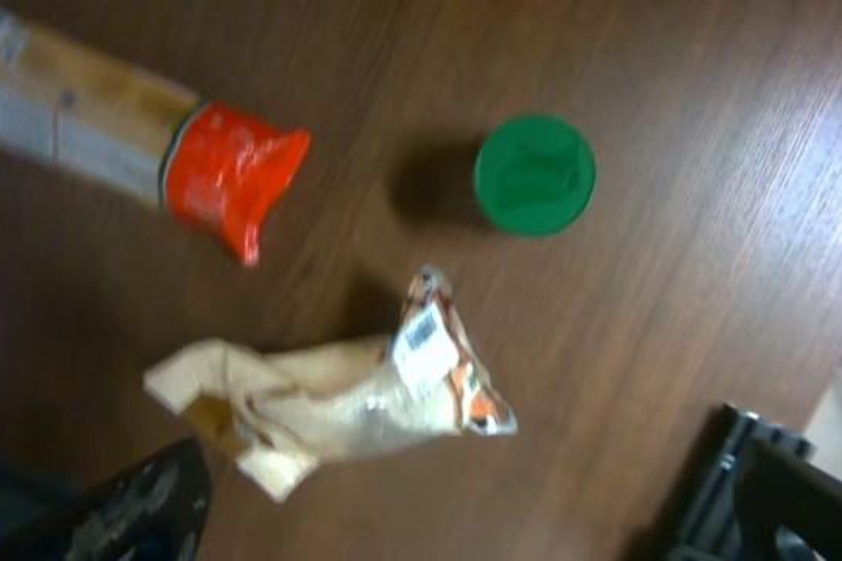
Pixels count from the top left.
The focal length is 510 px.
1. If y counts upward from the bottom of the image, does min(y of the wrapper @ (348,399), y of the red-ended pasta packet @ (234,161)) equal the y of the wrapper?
yes
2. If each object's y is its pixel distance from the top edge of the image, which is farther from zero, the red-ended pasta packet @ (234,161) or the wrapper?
the wrapper
